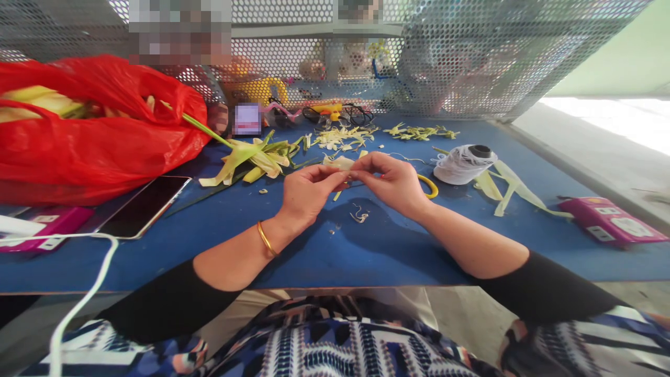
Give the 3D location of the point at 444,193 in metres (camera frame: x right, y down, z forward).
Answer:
(0.233, 0.015, 0.338)

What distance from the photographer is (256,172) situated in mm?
354

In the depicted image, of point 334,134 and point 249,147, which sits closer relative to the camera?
point 249,147

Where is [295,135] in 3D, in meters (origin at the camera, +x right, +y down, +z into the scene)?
(-0.102, -0.203, 0.491)

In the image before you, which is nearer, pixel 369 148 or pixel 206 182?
pixel 206 182

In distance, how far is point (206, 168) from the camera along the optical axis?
39.5cm

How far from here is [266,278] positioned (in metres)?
0.230

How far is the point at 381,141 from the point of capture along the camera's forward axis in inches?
18.37

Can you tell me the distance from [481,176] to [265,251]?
0.427 metres

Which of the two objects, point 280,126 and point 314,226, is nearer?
point 314,226

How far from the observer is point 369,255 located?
0.251 metres

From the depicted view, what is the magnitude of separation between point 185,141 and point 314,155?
0.859ft

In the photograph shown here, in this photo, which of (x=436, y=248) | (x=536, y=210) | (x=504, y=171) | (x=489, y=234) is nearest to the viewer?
(x=489, y=234)

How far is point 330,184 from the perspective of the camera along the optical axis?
0.209 metres

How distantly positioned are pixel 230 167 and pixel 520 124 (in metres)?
2.555

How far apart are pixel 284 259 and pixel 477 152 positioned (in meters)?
0.397

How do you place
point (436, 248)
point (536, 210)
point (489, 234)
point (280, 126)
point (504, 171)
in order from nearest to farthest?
point (489, 234) → point (436, 248) → point (536, 210) → point (504, 171) → point (280, 126)

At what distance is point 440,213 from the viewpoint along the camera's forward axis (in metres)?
0.203

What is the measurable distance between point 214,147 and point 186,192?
7.44 inches

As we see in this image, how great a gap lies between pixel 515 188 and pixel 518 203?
42 mm

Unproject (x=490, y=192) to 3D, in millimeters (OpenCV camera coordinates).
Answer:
(313, 13, 323)

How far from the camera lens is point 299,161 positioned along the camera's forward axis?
15.98 inches

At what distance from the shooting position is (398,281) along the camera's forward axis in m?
0.230
